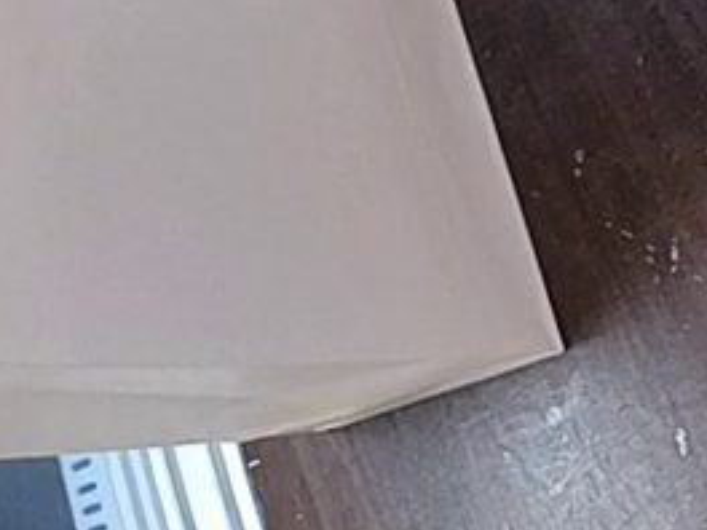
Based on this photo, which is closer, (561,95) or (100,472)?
(561,95)

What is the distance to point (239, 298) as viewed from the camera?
180mm

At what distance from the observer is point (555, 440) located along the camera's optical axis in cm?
30.6

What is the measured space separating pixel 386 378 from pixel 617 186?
119 millimetres

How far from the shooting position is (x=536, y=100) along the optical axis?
318 millimetres

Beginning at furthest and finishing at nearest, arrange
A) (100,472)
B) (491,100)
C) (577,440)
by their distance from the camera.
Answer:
(100,472) > (491,100) > (577,440)

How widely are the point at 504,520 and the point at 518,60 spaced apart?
16.7cm

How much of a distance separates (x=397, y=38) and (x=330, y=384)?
0.123 m

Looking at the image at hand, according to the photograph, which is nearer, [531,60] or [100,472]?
[531,60]

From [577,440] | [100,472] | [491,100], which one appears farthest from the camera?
[100,472]

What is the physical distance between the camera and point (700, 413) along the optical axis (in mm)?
277

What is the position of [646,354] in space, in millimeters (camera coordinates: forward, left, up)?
(289, -96, -31)

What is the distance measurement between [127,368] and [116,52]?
0.063m

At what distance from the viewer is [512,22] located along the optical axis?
325mm

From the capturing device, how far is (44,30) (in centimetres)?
15.8

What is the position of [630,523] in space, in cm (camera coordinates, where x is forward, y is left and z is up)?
(28.8, -9.1, -8.8)

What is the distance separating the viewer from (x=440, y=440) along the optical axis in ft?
1.092

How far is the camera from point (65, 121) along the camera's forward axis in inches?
6.18

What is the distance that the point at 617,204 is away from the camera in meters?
0.298

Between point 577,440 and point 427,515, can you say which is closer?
point 577,440

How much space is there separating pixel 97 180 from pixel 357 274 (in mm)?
75

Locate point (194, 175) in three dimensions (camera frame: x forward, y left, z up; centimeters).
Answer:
(18.1, 3.2, 1.8)

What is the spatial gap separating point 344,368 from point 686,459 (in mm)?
138
